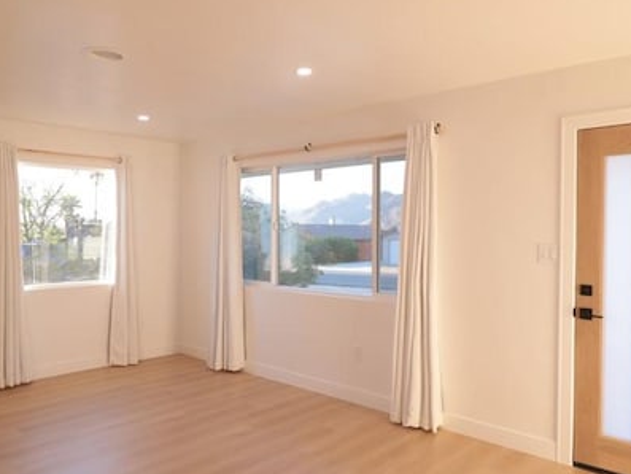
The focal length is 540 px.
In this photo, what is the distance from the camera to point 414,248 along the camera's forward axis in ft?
13.2

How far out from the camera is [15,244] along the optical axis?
194 inches

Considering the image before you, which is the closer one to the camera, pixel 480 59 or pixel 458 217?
pixel 480 59

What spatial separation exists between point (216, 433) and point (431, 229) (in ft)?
7.09

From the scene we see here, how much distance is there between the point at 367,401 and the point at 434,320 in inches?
40.9

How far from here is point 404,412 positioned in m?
4.01

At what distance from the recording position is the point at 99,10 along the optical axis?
257cm

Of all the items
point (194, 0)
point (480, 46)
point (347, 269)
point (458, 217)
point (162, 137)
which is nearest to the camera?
point (194, 0)

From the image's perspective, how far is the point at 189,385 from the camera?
199 inches

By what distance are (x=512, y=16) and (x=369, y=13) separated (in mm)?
698

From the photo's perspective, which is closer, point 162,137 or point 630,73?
point 630,73

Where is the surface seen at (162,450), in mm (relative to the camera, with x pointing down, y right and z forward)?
(1424, -1016, 3521)

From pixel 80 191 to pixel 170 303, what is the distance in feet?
5.30

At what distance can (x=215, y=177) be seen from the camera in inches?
234

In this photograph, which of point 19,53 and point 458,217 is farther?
point 458,217

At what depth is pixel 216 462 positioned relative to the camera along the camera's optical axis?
3354 millimetres

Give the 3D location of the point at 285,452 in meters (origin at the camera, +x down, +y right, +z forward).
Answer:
(1.43, -0.20, 3.52)

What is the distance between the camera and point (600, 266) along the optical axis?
10.8ft

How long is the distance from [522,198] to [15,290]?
14.5ft

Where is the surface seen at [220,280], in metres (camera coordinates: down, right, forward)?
(0.46, -1.00, 5.61)

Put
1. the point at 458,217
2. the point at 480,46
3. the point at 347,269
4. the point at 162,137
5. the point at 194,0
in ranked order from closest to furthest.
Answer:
the point at 194,0, the point at 480,46, the point at 458,217, the point at 347,269, the point at 162,137

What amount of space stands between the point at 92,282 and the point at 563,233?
465 centimetres

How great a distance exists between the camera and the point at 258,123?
5347 mm
